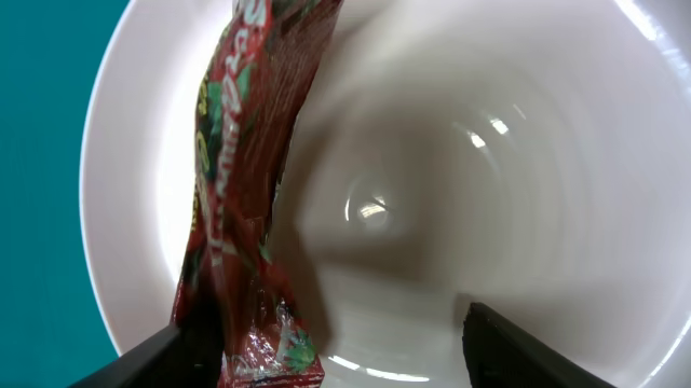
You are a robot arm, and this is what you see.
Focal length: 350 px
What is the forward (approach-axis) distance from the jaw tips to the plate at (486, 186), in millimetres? 17
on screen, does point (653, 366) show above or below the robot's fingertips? below
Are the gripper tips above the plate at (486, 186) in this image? no
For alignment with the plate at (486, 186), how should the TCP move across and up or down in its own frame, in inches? right by 1.6, up by 1.3
